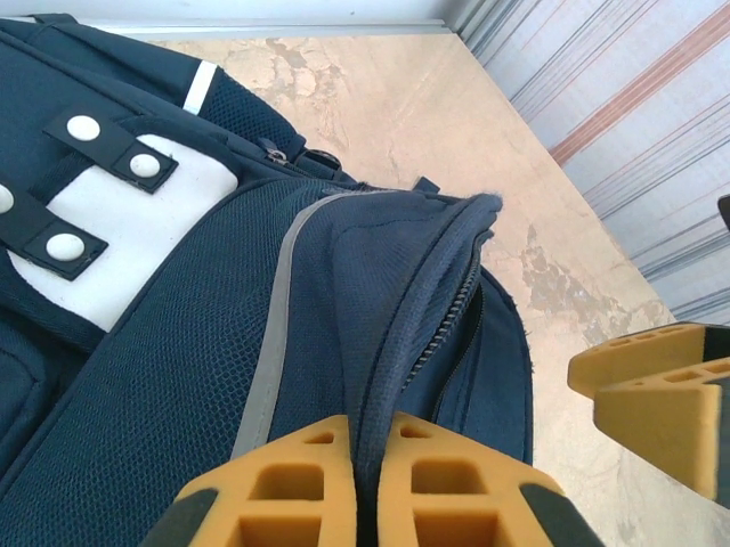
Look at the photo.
Query: Which sits closer to the camera, pixel (x=478, y=450) or pixel (x=551, y=128), in this frame?
Result: Pixel (x=478, y=450).
Query: Could you work out the distance between pixel (x=147, y=161) and pixel (x=285, y=83)?
Result: 9.9 in.
Query: What distance is there between pixel (x=494, y=46) and pixel (x=542, y=80)?
Result: 3.9 in.
Query: What depth does the camera see pixel (x=494, y=46) at?
Result: 27.8 in.
